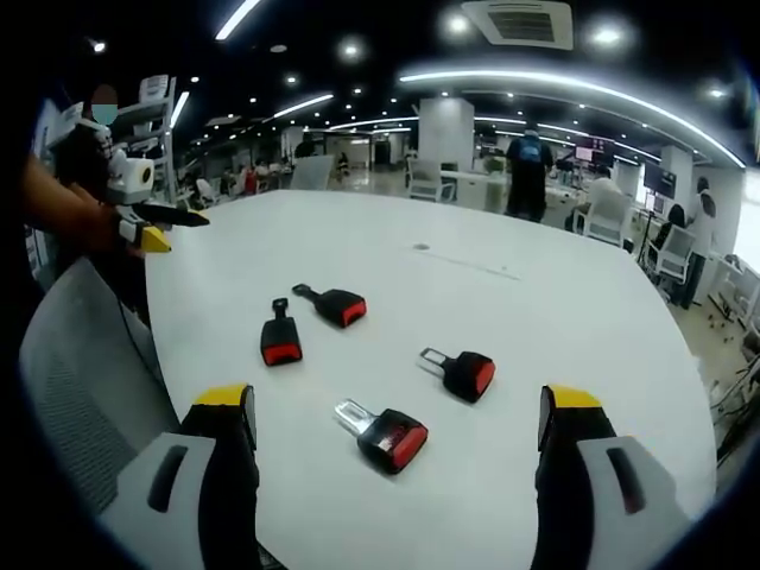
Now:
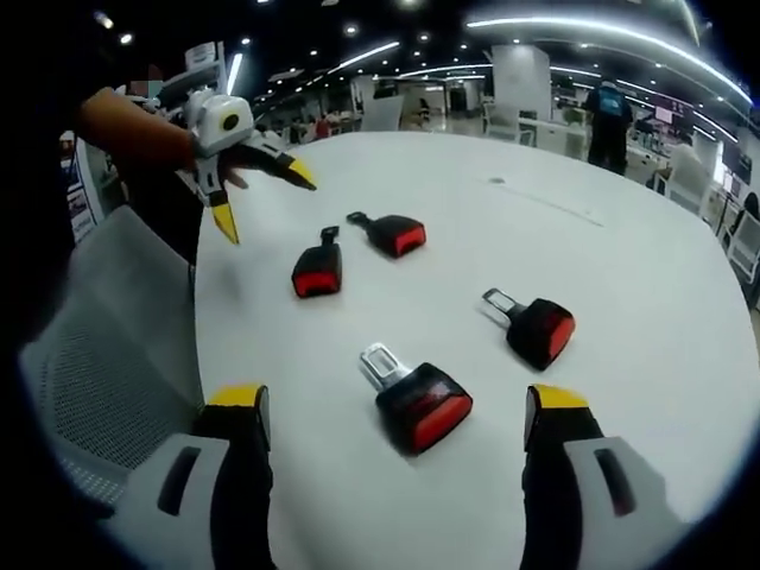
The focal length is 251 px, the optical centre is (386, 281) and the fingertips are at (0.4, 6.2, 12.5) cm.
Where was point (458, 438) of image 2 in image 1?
[422, 462]
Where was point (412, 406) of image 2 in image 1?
[385, 439]
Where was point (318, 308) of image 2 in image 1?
[286, 374]
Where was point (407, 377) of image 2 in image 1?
[376, 420]
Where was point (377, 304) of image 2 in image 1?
[336, 368]
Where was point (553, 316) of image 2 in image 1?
[477, 363]
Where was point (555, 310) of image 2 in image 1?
[477, 358]
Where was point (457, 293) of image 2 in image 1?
[399, 354]
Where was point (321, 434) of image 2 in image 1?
[316, 475]
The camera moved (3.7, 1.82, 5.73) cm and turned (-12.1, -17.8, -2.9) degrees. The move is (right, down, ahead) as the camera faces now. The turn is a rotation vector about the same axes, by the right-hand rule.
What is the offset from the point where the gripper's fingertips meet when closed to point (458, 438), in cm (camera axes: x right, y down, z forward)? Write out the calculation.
Match in image 1: (422, 462)
Lens distortion: too large to triangulate
Depth by eye ≈ 13.6 cm
Right of the camera ≈ 4.7 cm
Down from the camera ≈ 10.3 cm
Offset = (right, down, depth) − fingertips = (4.7, 10.3, 13.6) − (0.4, 6.2, 12.5) = (4.3, 4.1, 1.1) cm
Would closing now pinch that exact spot? no
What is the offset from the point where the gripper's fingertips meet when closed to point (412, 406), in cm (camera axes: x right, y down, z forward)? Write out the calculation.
Match in image 1: (385, 439)
Lens distortion: too large to triangulate
Depth by eye ≈ 13.2 cm
Right of the camera ≈ 1.5 cm
Down from the camera ≈ 7.2 cm
Offset = (right, down, depth) − fingertips = (1.5, 7.2, 13.2) − (0.4, 6.2, 12.5) = (1.1, 1.0, 0.7) cm
Would closing now pinch that exact spot? maybe
